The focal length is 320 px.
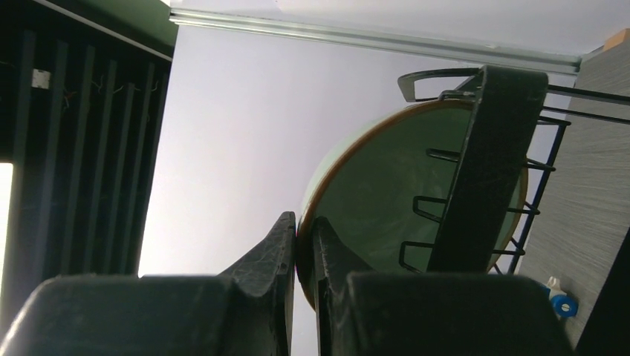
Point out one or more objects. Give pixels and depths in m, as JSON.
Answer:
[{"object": "mint bowl", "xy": [372, 193], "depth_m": 0.171}]

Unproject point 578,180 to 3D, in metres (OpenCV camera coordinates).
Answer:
(0.407, -0.002, 0.484)

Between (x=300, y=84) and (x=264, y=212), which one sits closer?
(x=300, y=84)

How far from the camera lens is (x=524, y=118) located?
0.302 ft

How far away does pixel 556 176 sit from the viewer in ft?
1.812

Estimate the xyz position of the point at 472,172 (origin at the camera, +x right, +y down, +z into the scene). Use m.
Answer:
(0.050, -0.003, 0.099)

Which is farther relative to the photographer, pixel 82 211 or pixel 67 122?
pixel 82 211

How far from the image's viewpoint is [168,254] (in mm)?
924

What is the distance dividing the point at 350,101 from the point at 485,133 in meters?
0.682

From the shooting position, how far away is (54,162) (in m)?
1.980

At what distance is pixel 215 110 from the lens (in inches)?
33.26

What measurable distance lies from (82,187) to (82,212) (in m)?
0.177

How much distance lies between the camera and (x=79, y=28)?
1885mm

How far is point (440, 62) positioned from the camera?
70.0 centimetres

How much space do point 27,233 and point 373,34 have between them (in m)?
2.253

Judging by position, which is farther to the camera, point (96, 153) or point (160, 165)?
point (96, 153)

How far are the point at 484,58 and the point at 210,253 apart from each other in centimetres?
81.6

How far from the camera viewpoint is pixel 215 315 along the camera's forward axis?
3.2cm
